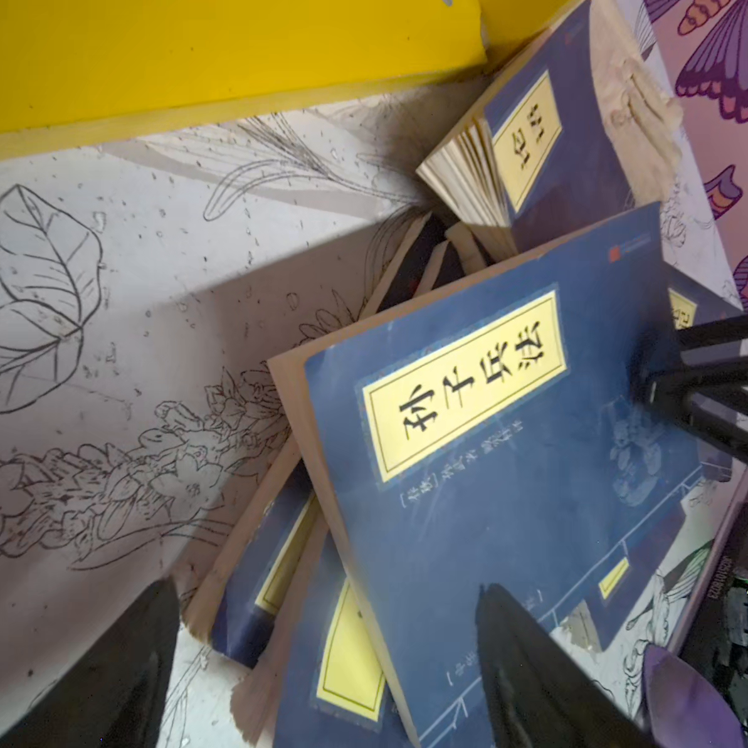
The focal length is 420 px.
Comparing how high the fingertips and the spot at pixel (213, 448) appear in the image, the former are lower.
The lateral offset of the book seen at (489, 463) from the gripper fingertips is 6 cm right.
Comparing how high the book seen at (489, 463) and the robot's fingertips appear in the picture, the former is higher.
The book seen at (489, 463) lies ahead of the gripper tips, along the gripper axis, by 6 cm.
